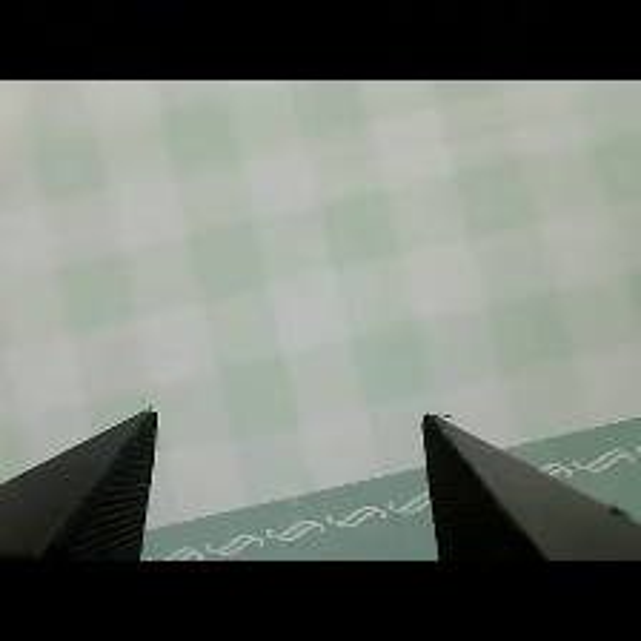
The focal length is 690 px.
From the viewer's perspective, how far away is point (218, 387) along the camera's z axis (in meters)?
0.391

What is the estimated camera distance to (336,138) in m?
0.394

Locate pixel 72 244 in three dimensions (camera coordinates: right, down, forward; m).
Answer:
(-0.131, -0.050, 0.398)

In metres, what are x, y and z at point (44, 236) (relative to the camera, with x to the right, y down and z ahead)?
(-0.148, -0.055, 0.399)

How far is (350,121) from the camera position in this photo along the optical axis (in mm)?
394

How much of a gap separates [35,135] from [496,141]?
0.873 feet

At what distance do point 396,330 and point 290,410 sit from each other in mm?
75

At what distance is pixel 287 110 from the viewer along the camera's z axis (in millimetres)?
396

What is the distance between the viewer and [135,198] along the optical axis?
1.305 feet

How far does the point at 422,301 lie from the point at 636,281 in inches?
4.71

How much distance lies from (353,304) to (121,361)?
0.448ft

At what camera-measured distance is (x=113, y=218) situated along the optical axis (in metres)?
0.398

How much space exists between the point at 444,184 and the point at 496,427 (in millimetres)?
140

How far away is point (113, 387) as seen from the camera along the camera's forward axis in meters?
0.394

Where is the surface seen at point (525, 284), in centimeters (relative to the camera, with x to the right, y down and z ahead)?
(12.7, -2.6, 38.6)

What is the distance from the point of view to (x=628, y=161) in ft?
1.271

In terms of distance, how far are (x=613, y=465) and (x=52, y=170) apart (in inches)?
14.14

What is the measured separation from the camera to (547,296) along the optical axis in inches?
15.17
